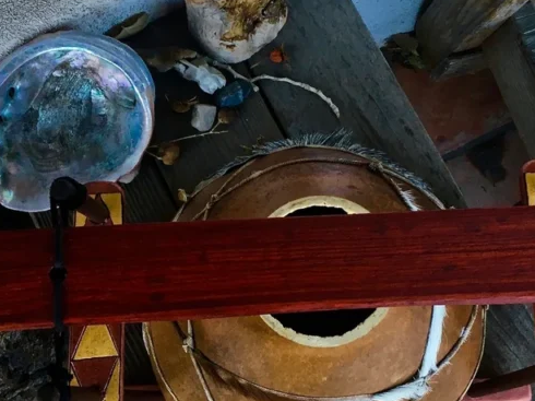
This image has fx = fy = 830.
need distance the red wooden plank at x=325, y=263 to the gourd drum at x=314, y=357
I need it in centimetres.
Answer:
It comes to 10 cm.
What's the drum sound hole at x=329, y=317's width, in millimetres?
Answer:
My estimate is 80 mm.
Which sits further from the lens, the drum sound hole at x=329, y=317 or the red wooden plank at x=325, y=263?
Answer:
The drum sound hole is the more distant one.
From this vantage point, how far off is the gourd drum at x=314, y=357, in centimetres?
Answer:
Depth: 58 cm.
